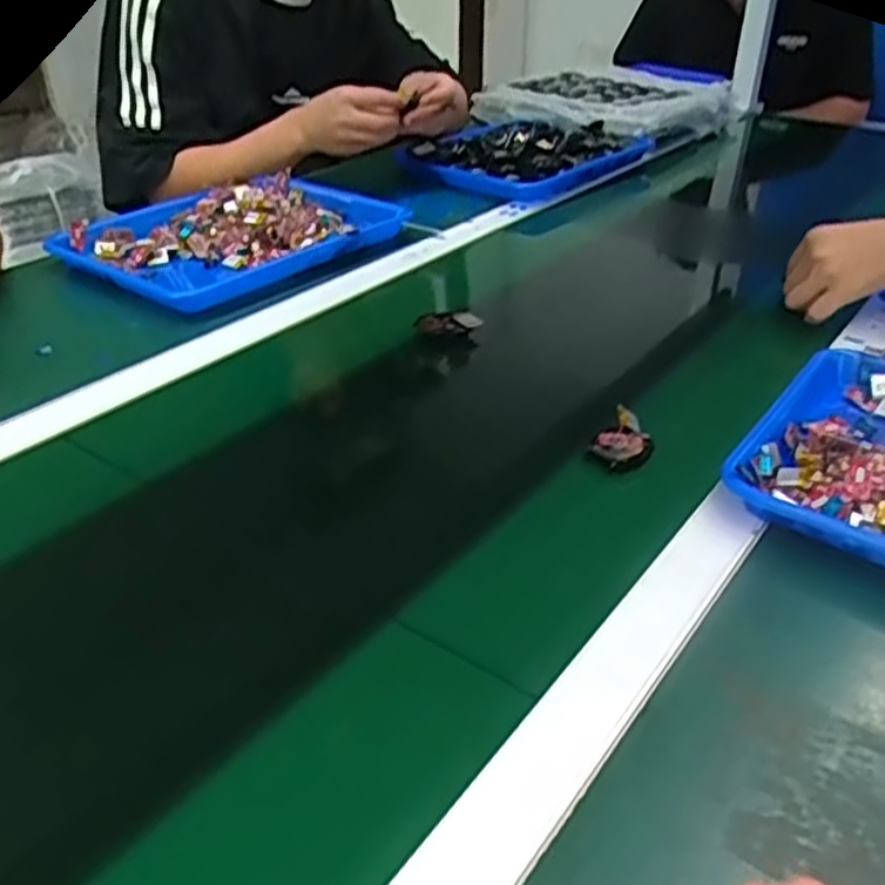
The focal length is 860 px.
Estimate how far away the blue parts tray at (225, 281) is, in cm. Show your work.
Opposite edges: (44, 247), (409, 211)
Actual size ~ 40.5 cm
Size in the image = sqrt((409 - 44)**2 + (247 - 211)**2) = 367 px
Distance = focal length * actual size / size in the image = 860 * 40.5 / 367 = 94.9 cm
